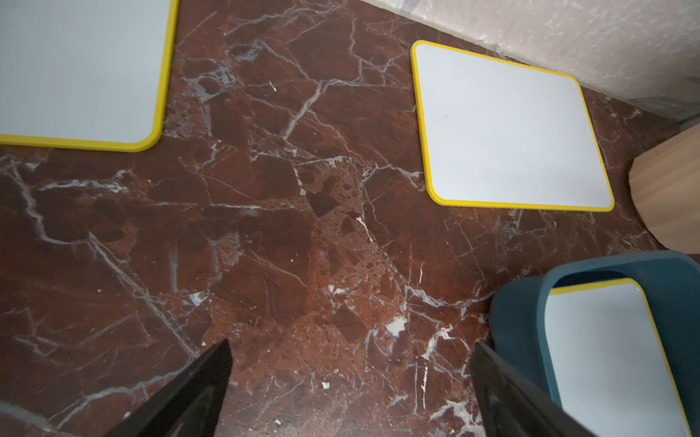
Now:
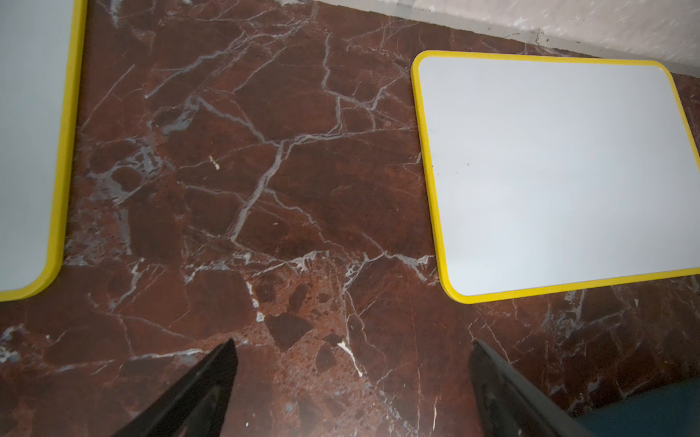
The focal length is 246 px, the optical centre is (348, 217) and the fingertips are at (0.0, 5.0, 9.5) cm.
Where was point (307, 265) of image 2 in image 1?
[336, 164]
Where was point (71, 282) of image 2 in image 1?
[167, 147]
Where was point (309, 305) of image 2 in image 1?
[337, 190]
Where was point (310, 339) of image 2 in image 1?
[337, 212]
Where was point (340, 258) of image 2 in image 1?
[359, 163]
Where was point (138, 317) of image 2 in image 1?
[215, 178]
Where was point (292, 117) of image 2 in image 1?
[328, 67]
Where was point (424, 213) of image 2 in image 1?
[417, 144]
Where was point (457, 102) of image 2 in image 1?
[440, 77]
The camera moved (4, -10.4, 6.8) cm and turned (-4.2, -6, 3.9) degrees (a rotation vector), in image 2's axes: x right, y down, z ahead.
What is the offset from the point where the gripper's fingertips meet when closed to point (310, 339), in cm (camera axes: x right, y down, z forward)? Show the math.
Match in image 1: (337, 212)
Lens distortion: small
Without the rotation = (337, 212) rotated by (4.2, 6, -3.9) degrees = (362, 194)
Shift in y = 194 − 339 = -145 px
Pixels from centre = 194 − 217 = -23 px
Depth = (focal length × move down − pixels from centre × move ahead) ÷ shift = (246 × (-10.4) − (-23) × 6.8) ÷ (-145) = (-2558.4 − (-156.4)) ÷ (-145) = -2402 ÷ (-145) = 16.6 cm
Right of the camera ≈ -2.6 cm
Down from the camera ≈ 7.7 cm
Offset = (right, down, depth) − fingertips = (-2.6, 7.7, 16.6) − (0.0, 5.0, 9.5) = (-2.6, 2.7, 7.1) cm
Would closing now pinch that exact spot? no
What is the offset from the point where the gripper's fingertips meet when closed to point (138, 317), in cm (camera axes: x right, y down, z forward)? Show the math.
Match in image 1: (215, 178)
Lens distortion: small
Without the rotation = (215, 178) rotated by (4.2, 6, -3.9) degrees = (242, 170)
Shift in y = 170 − 317 = -147 px
Pixels from centre = 170 − 217 = -47 px
Depth = (focal length × move down − pixels from centre × move ahead) ÷ shift = (246 × (-10.4) − (-47) × 6.8) ÷ (-147) = (-2558.4 − (-319.6)) ÷ (-147) = -2238.8 ÷ (-147) = 15.2 cm
Right of the camera ≈ -13.0 cm
Down from the camera ≈ 5.8 cm
Offset = (right, down, depth) − fingertips = (-13.0, 5.8, 15.2) − (0.0, 5.0, 9.5) = (-13.0, 0.8, 5.7) cm
Would closing now pinch that exact spot? no
